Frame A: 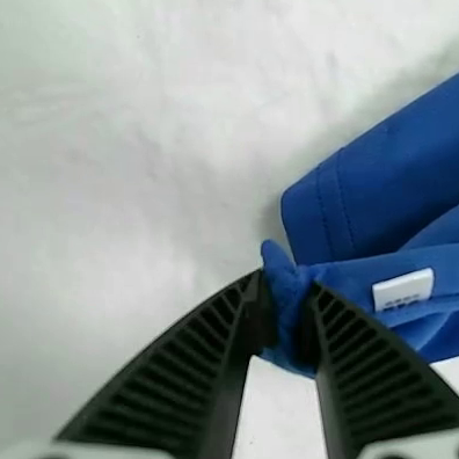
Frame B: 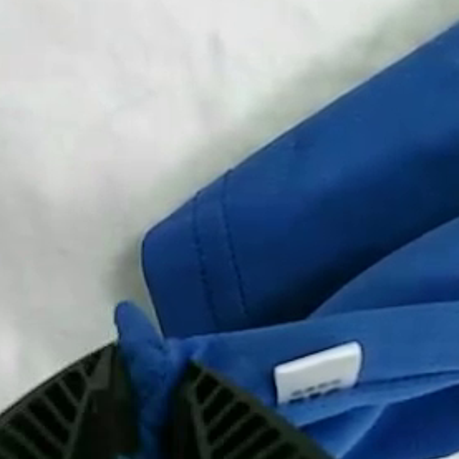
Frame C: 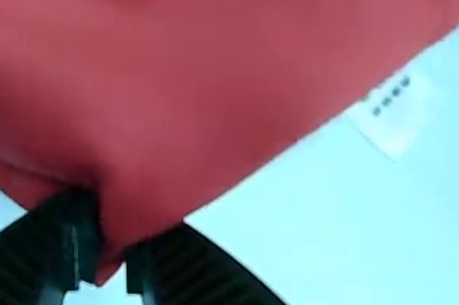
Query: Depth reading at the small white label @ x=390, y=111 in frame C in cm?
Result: 14.6
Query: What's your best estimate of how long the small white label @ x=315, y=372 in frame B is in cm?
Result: 1.7
